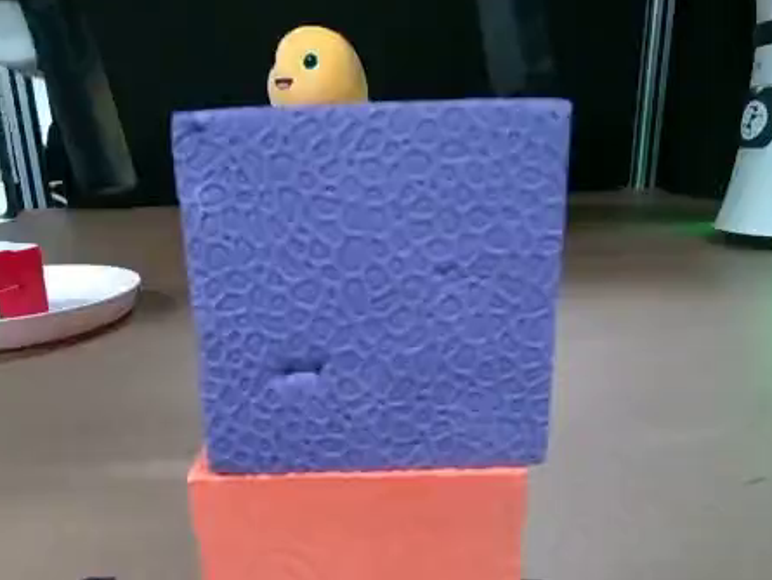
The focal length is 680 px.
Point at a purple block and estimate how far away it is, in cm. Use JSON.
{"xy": [375, 243], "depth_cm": 10.5}
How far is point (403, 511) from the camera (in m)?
0.121
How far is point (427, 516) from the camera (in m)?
0.121
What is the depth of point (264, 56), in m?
1.196
